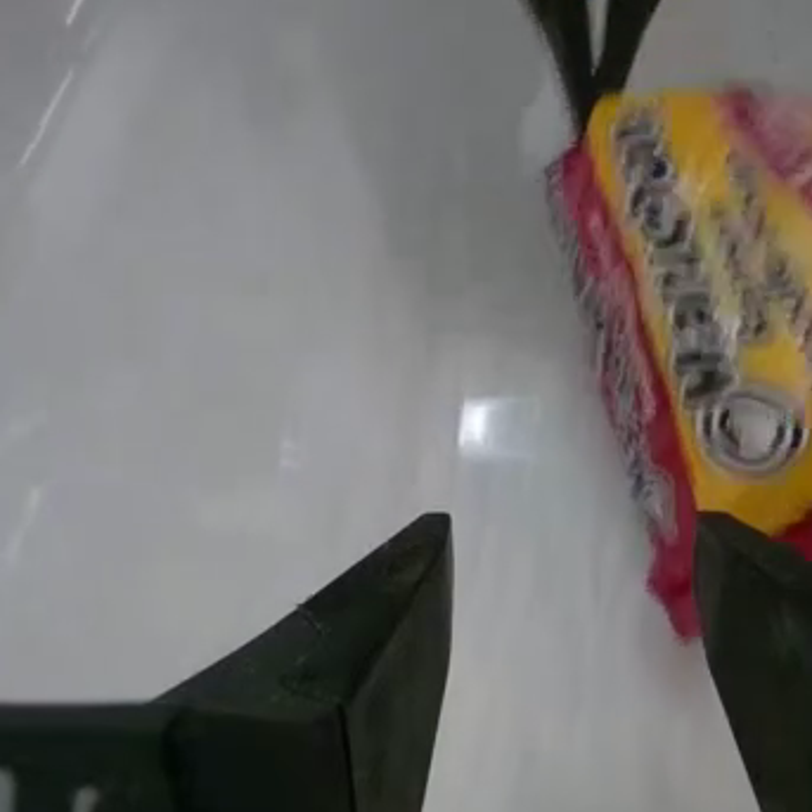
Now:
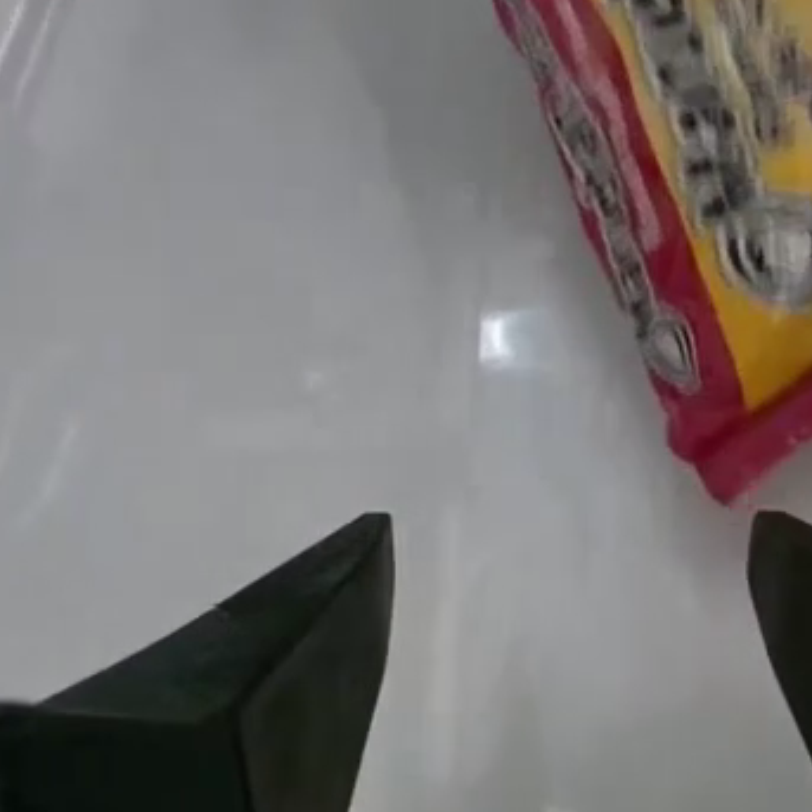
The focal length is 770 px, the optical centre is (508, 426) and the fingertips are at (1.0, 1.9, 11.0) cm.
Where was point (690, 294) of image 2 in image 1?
[672, 460]
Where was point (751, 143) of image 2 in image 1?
[735, 339]
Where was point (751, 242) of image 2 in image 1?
[724, 421]
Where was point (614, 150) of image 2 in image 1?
[623, 333]
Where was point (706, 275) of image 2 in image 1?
[686, 445]
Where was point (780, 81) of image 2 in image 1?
[766, 289]
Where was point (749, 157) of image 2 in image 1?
[731, 350]
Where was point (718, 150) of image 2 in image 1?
[706, 343]
